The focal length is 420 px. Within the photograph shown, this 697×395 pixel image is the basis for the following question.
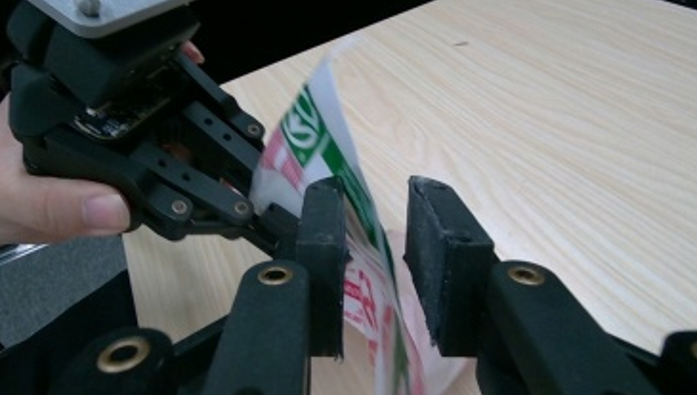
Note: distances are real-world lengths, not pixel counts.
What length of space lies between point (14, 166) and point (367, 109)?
285 mm

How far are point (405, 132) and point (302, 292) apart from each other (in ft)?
1.012

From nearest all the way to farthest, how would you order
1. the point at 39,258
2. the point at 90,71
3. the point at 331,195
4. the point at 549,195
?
the point at 331,195 < the point at 90,71 < the point at 549,195 < the point at 39,258

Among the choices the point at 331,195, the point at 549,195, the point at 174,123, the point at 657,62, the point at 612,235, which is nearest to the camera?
the point at 331,195

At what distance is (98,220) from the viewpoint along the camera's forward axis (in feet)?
0.486

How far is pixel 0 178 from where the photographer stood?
0.512 ft

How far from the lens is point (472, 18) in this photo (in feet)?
1.589

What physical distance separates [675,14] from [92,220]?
558 mm

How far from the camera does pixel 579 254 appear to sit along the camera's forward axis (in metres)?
0.262

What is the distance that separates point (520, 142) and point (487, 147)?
1.04 inches

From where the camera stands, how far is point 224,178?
7.30 inches

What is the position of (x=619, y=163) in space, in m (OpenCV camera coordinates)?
(0.200, -0.025, 0.307)

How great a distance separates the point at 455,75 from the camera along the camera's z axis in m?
0.410

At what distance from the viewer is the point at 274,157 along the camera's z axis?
0.483 ft

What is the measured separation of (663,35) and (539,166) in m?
0.237

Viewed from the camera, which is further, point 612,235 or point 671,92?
point 671,92

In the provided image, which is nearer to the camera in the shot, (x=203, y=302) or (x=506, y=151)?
(x=203, y=302)

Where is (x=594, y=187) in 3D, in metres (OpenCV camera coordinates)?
(0.174, -0.007, 0.295)

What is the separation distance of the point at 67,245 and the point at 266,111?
41.80 inches

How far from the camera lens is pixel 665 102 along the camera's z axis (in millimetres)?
346

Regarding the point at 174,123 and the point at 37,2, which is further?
the point at 174,123

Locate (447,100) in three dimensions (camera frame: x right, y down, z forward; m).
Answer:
(0.092, -0.091, 0.385)

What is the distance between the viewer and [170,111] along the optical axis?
6.65 inches
